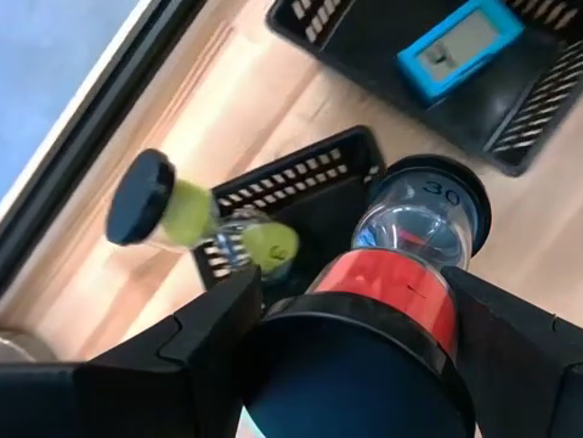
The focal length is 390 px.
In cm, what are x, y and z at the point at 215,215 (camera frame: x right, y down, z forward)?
(-4.0, -0.1, 21.1)

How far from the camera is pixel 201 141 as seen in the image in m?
0.271

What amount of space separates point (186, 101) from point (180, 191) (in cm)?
11.3

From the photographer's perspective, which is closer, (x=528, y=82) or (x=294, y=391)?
(x=294, y=391)

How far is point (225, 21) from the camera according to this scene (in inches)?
10.61

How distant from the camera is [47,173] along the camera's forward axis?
0.281 m

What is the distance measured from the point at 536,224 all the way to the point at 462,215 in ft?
0.403

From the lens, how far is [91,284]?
0.934ft

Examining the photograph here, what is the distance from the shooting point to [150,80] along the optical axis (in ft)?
0.906

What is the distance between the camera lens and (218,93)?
269 millimetres

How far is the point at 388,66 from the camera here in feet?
0.789

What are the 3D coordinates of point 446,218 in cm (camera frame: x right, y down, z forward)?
(5.0, 0.0, 12.4)

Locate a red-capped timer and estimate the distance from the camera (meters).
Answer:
(392,287), 0.081 meters

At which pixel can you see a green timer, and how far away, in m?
[184,218], 0.188 m

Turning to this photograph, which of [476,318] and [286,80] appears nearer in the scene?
[476,318]

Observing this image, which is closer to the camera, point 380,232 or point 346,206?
point 380,232

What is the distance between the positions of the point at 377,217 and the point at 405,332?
6.0cm

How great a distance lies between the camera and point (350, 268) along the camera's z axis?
9.0 cm

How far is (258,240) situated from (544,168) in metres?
0.171
